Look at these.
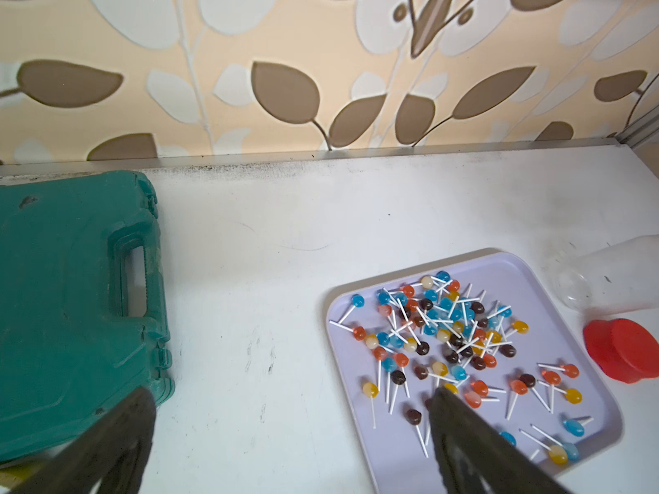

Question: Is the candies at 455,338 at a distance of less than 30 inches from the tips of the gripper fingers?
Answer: Yep

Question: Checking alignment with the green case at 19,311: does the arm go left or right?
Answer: Left

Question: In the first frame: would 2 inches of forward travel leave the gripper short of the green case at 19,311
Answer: Yep

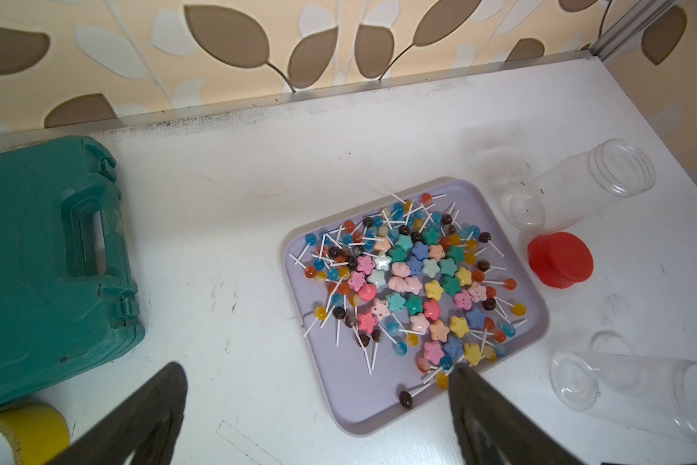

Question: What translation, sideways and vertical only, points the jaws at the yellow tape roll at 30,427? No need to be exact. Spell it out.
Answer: Left: ten inches; down: seven inches

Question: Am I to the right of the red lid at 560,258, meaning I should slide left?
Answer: Nope

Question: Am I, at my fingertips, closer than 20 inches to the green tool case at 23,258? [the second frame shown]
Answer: Yep

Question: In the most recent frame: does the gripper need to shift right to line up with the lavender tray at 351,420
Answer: Yep

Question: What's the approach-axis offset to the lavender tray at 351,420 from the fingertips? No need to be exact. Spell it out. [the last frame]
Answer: Four inches

